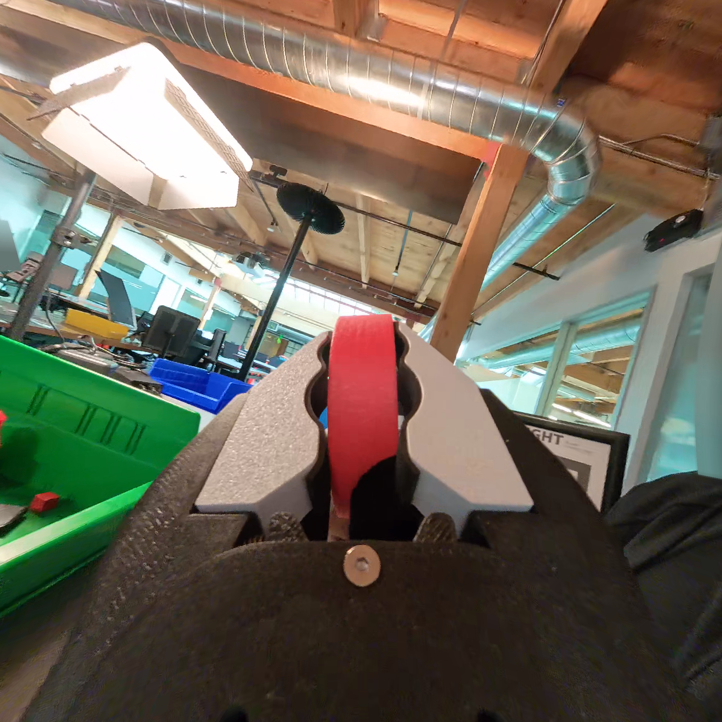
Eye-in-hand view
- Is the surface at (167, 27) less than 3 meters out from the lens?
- yes
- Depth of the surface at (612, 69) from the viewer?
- ~1.84 meters
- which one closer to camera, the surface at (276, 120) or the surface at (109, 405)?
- the surface at (109, 405)
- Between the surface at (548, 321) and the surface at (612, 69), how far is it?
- ~2.02 meters
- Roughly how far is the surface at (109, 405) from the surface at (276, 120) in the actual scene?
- ~2.87 meters
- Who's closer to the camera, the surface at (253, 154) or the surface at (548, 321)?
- the surface at (253, 154)
